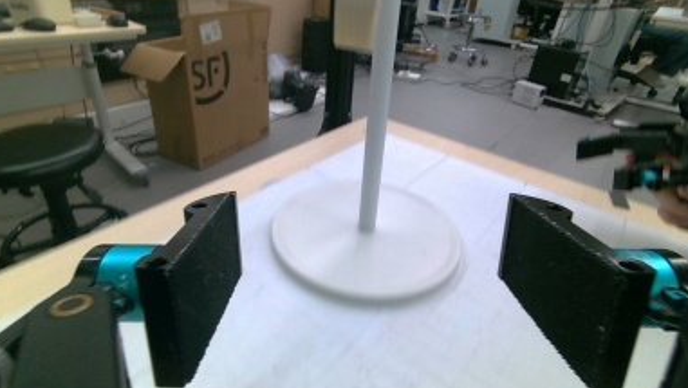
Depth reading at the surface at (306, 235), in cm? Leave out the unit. 41.8
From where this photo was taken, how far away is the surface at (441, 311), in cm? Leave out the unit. 35.7
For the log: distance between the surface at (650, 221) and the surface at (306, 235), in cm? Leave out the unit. 47.8
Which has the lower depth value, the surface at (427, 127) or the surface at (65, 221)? surface at (65, 221)
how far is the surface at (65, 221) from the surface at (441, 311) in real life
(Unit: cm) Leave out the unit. 117.1
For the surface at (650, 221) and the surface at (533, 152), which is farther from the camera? surface at (533, 152)
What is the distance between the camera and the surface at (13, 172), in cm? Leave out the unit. 88.9
